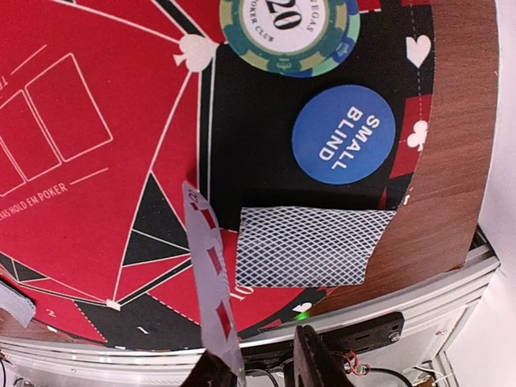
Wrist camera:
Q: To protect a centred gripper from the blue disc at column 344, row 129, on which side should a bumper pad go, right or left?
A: right
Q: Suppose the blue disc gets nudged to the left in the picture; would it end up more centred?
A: yes
